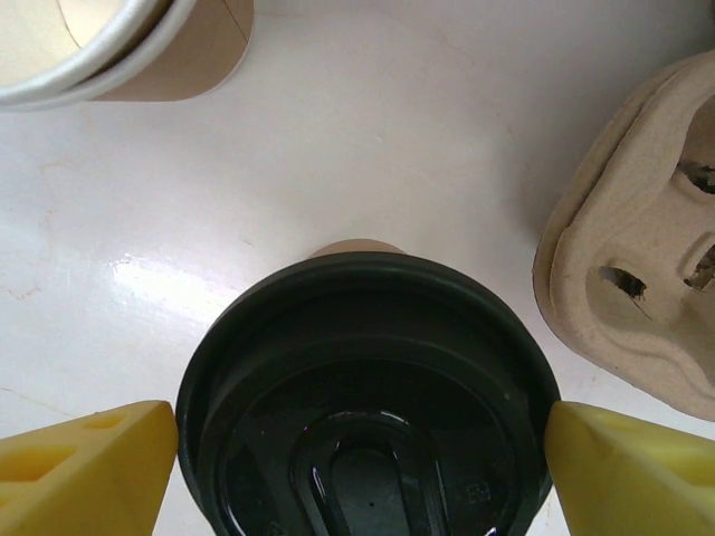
[request] Q: distance between the moulded-pulp cup carrier near (631, 247) and point (616, 489) (m)?
[reply] ~0.129 m.
[request] Of the moulded-pulp cup carrier near (631, 247) and point (616, 489), which sits deeper in the scene?
[reply] The moulded-pulp cup carrier near (631, 247).
[request] Point (21, 179) from point (563, 469), distance (m)?
[reply] ~0.214 m.
[request] Identify the one closer to the camera: point (417, 85) or point (563, 469).
[reply] Point (563, 469).
[request] What depth does the camera see point (49, 484) at (m)?
[reply] ~0.061 m.
